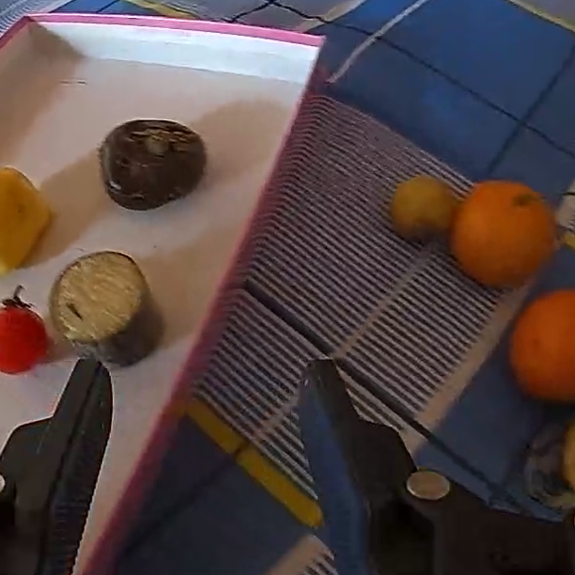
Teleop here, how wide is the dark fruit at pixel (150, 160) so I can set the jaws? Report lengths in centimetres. 4.4 cm
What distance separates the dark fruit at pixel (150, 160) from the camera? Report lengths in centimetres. 23.6 cm
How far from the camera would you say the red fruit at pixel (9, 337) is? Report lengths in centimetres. 19.5 cm
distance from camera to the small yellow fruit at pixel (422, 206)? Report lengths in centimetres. 21.1 cm
